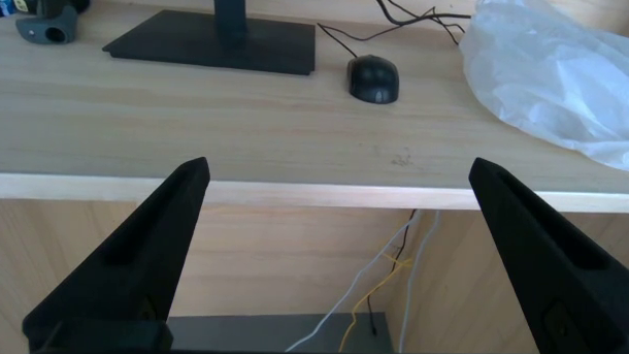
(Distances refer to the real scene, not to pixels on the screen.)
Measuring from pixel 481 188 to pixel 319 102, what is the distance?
0.223m

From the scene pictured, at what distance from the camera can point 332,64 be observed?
0.421 metres

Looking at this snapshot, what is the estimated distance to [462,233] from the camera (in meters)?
0.723

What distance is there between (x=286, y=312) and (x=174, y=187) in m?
1.159

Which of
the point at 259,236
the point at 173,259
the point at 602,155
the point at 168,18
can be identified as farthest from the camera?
the point at 259,236

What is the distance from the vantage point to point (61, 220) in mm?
530

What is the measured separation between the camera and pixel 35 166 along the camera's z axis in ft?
0.671

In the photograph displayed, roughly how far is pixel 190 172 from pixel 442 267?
79.0 centimetres

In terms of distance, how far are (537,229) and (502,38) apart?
1.002 feet

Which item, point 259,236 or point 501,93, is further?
point 259,236

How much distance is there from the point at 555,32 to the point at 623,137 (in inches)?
4.44

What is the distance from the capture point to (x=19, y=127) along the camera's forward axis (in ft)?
0.784

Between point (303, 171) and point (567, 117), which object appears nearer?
point (303, 171)

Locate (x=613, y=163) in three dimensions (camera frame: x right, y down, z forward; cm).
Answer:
(24.9, -1.1, 27.5)

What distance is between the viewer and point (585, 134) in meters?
0.286

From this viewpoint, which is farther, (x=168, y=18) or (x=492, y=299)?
(x=492, y=299)

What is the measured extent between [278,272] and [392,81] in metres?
0.808

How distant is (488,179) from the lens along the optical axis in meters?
0.121

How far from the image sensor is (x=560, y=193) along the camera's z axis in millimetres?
238

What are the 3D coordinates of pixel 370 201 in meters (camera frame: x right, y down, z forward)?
(0.038, 0.017, 0.225)

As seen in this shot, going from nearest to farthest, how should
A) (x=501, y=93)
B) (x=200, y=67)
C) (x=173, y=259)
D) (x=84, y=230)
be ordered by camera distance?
1. (x=173, y=259)
2. (x=501, y=93)
3. (x=200, y=67)
4. (x=84, y=230)

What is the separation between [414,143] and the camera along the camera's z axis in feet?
0.912

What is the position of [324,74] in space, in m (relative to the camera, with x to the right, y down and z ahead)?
(0.012, -0.118, 0.392)
